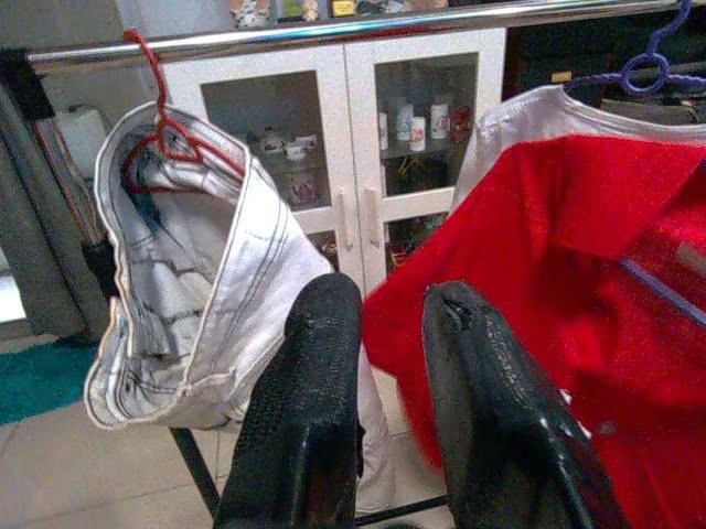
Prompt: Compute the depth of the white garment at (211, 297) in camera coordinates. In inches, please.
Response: The depth is 11.8 in.

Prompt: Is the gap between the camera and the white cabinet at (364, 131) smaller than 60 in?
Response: Yes.

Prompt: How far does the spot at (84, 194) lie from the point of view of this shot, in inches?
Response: I'd estimate 16.1 in.

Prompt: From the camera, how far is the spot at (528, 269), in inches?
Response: Looks like 14.2 in.

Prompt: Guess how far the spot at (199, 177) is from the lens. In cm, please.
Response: Roughly 42.1 cm.

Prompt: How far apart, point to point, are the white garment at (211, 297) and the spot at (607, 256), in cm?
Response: I'd say 27.5 cm.

